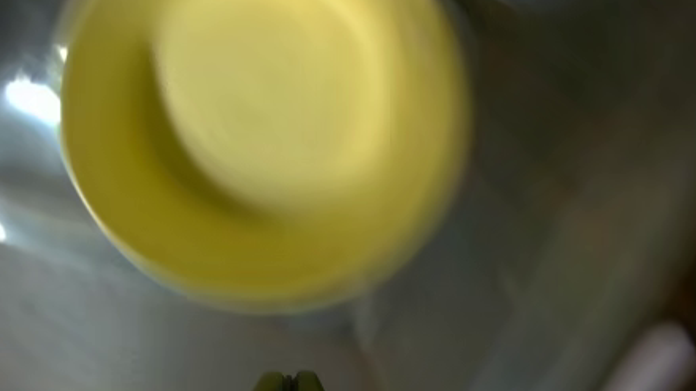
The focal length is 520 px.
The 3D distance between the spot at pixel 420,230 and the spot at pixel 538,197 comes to 0.052 m.
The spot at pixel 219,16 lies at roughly 0.179 m from the camera.
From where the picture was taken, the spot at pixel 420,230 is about 0.227 m away.
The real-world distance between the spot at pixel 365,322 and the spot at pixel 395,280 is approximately 0.024 m.
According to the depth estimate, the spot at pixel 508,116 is 0.219 m from the camera.
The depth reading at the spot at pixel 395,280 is 0.232 m.
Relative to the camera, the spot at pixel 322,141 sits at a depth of 0.195 m.
